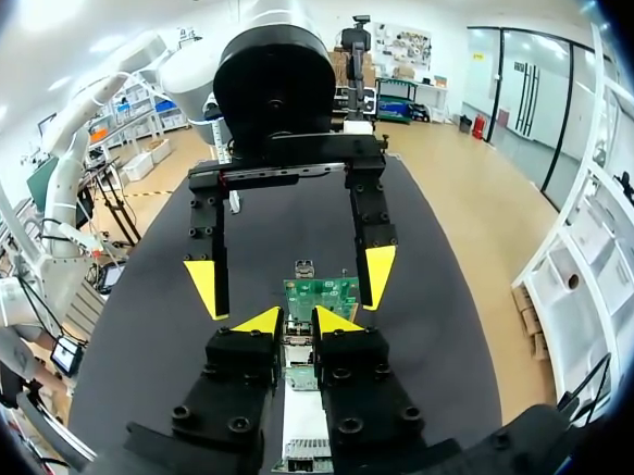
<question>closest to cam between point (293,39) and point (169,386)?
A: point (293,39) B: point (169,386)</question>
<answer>A</answer>
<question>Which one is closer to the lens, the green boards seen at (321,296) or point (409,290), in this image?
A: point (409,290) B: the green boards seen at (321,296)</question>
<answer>B</answer>
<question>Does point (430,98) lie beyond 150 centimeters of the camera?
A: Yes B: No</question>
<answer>A</answer>
